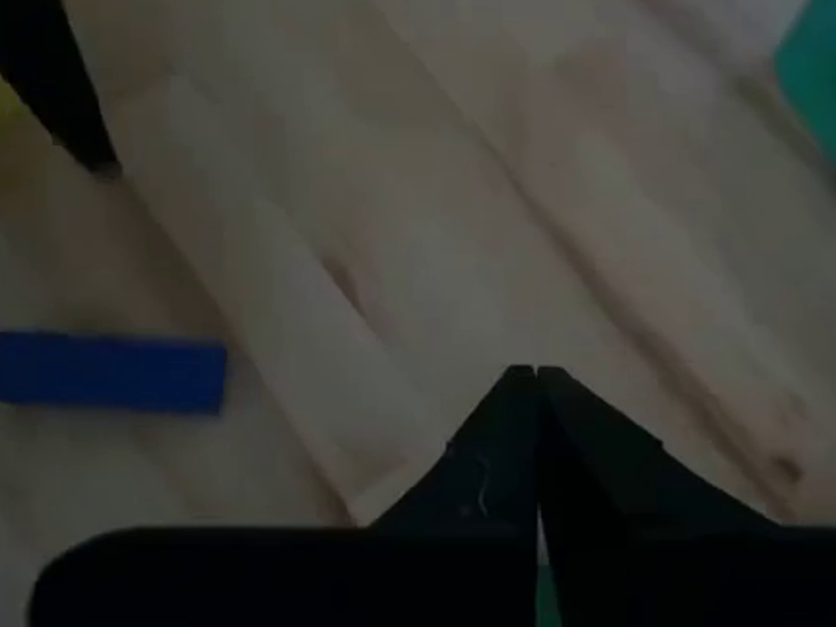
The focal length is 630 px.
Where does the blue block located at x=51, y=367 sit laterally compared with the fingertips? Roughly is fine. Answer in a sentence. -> Relative to the jaws, the side-to-side position of the blue block located at x=51, y=367 is 158 millimeters to the left.
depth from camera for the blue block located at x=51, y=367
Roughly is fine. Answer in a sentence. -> Judging by eye, the blue block located at x=51, y=367 is 216 millimeters from the camera.
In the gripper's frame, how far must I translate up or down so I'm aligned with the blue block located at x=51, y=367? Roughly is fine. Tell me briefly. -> Move the gripper 49 millimeters down.
